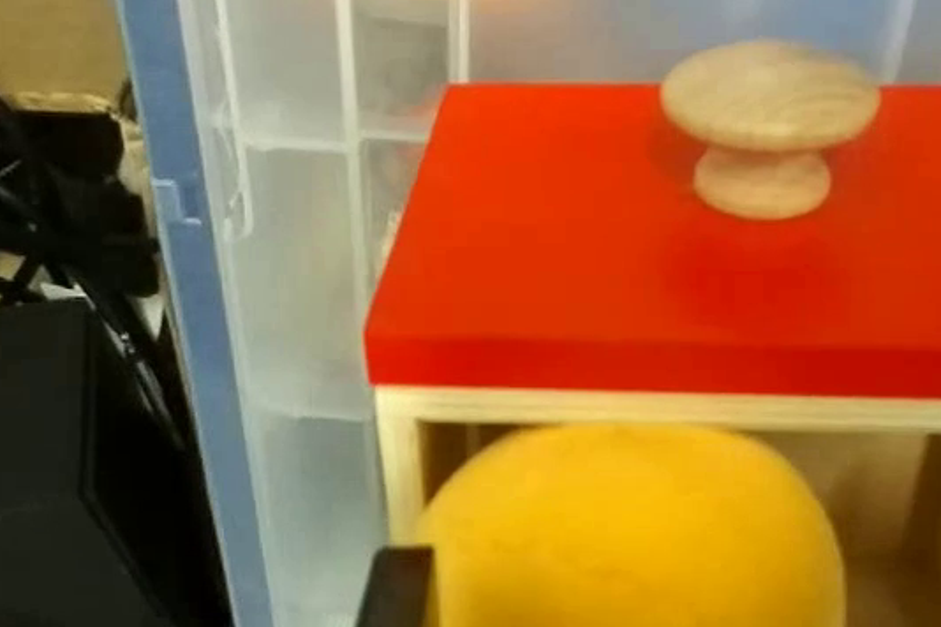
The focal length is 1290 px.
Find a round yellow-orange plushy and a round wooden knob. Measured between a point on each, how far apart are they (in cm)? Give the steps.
Round yellow-orange plushy: at (640, 587), depth ≈ 17.4 cm
Round wooden knob: at (772, 99), depth ≈ 18.9 cm
Difference across the image ≈ 7.3 cm
Depth difference = 18.9 - 17.4 = 1.5 cm
Total distance = sqrt(difference across the image^2 + depth difference^2) = sqrt(7.3^2 + 1.5^2) = 7.5 cm
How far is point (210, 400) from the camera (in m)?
0.32
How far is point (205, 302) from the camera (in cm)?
30.0
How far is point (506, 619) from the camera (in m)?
0.18
